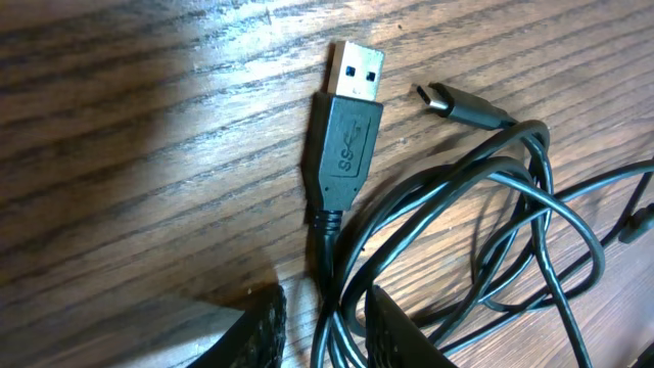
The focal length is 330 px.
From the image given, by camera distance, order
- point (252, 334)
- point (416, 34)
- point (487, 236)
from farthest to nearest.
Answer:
1. point (487, 236)
2. point (416, 34)
3. point (252, 334)

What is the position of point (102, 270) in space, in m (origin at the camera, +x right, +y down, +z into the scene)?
(-0.048, 0.018, 0.070)

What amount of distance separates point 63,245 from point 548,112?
6.52 inches

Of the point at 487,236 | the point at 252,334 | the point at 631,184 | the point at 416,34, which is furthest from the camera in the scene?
the point at 631,184

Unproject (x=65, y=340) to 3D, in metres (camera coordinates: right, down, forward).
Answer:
(-0.057, 0.034, 0.071)

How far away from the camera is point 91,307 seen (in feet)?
0.23

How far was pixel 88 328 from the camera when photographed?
0.238 ft

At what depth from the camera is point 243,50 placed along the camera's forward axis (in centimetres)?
7.0

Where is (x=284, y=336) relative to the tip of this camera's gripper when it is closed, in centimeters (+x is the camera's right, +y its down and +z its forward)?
(-1.2, 1.3, 0.6)

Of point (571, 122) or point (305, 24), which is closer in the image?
point (305, 24)

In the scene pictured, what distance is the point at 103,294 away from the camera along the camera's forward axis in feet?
0.24

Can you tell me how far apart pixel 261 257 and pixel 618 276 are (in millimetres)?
316

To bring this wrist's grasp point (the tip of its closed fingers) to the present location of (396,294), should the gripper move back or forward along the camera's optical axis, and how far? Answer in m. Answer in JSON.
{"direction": "forward", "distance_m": 0.030}

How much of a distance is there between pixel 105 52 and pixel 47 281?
4.7 centimetres

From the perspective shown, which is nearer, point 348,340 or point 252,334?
point 252,334

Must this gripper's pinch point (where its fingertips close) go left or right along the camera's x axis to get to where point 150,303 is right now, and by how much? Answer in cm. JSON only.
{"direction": "left", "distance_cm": 4.1}

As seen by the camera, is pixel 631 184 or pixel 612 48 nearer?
pixel 612 48

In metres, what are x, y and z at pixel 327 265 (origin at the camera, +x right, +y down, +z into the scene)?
(0.000, 0.024, 0.097)

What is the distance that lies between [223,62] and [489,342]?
0.20m

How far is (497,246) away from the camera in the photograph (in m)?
0.14

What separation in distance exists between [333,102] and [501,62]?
0.07 metres

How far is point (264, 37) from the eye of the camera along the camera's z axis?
0.07m

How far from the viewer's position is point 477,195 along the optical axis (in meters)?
0.13

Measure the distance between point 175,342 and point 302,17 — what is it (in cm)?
8.6

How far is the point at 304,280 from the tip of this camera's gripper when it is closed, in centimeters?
0.9

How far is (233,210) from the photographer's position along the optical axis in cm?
8.1

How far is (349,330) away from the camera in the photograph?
109 mm
